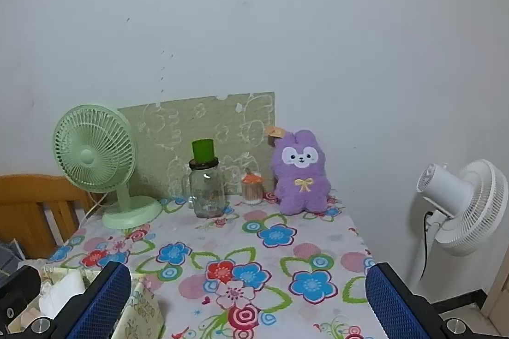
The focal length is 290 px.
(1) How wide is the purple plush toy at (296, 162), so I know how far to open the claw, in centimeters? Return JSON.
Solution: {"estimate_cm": 12.2}
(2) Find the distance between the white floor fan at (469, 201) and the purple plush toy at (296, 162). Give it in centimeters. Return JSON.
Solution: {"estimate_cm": 50.0}
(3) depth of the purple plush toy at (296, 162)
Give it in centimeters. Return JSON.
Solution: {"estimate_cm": 69.0}
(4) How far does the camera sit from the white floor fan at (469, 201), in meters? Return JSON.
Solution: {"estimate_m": 0.600}
